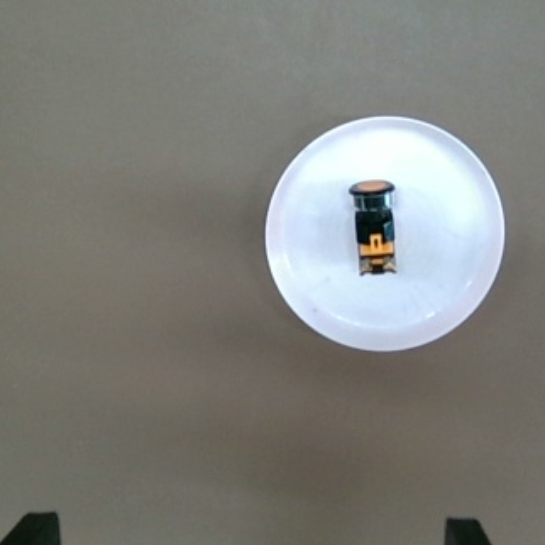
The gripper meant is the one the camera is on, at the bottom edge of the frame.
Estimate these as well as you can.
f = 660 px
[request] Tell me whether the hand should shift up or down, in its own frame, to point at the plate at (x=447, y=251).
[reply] up
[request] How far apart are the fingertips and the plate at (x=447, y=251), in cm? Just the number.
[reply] 39
